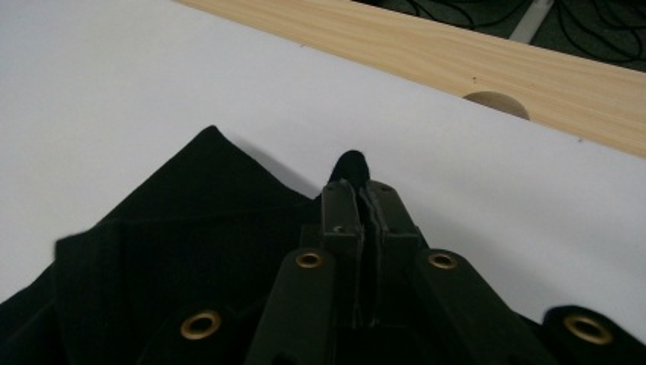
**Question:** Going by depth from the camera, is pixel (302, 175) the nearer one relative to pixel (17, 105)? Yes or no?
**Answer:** Yes

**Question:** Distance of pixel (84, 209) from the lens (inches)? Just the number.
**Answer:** 8.2

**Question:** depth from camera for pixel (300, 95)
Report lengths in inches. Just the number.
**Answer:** 9.2

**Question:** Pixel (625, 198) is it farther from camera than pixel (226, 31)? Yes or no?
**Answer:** No

